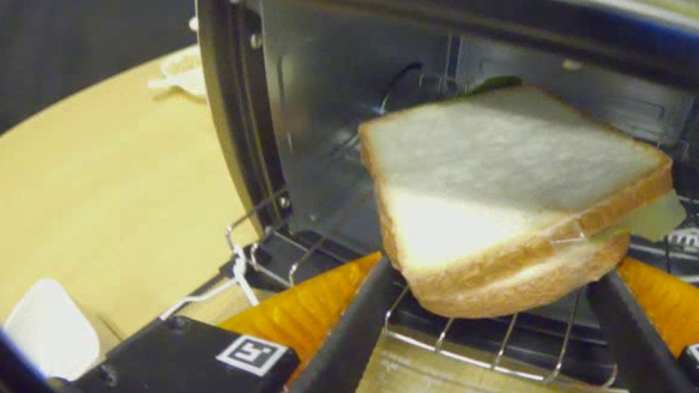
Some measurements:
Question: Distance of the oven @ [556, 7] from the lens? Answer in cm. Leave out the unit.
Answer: 6.0

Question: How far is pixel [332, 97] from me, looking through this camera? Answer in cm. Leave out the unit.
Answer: 23.1

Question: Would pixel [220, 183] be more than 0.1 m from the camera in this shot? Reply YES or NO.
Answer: YES

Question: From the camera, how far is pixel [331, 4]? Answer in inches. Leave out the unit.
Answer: 3.8

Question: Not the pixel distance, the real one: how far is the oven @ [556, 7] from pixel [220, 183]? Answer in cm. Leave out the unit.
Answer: 29.1

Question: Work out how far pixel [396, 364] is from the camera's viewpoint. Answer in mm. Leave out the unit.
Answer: 180

